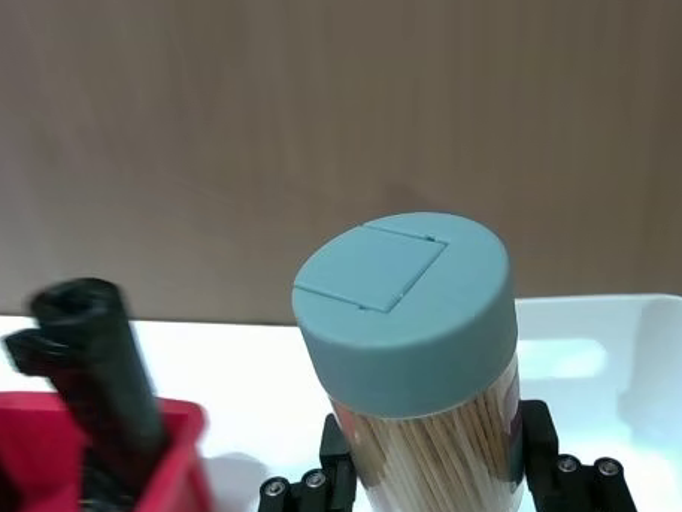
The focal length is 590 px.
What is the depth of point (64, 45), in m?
0.409
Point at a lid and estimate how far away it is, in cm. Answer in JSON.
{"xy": [405, 311], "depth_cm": 11.1}
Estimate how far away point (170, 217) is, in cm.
47.6
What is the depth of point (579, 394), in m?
0.378
